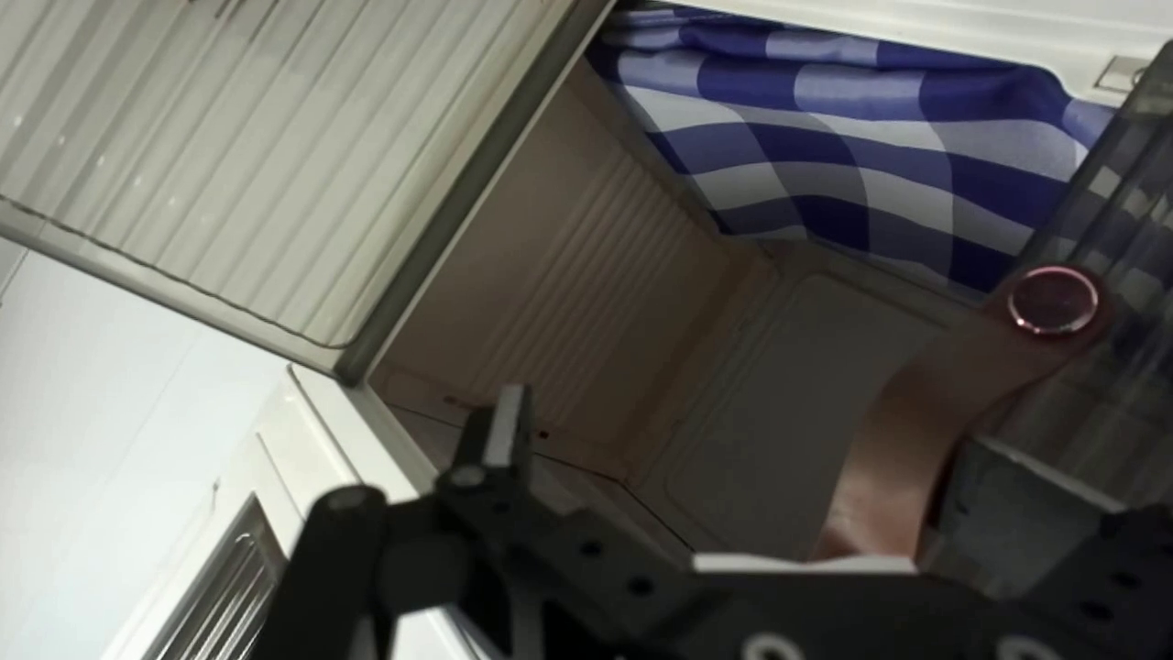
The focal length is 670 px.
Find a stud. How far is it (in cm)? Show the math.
Location: (1053, 302)
Endpoints: (1053, 266), (1053, 338)
Size in pixels = 338 - 266 = 72 px
Physical size ≈ 1.6 cm
Depth = focal length · physical size / size in pixels = 670 · 1.6 / 72 = 14.9 cm
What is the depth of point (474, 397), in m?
0.38
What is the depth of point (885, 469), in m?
0.14
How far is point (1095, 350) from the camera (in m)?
0.14
